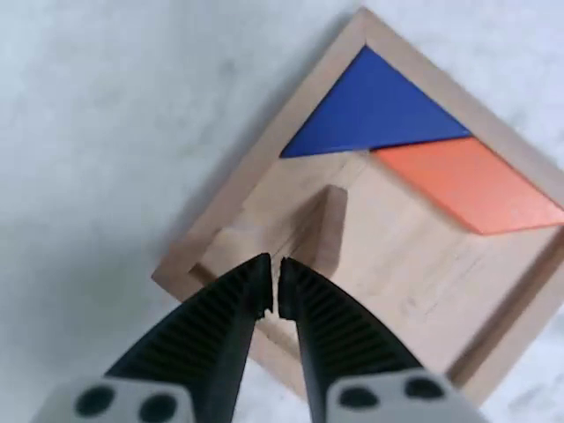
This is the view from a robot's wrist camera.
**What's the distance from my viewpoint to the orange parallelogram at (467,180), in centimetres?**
15.2

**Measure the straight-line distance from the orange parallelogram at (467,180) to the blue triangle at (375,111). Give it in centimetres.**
4.4

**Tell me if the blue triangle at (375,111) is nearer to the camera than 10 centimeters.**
No

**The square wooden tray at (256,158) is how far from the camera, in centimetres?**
15.1

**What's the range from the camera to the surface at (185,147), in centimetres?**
15.7

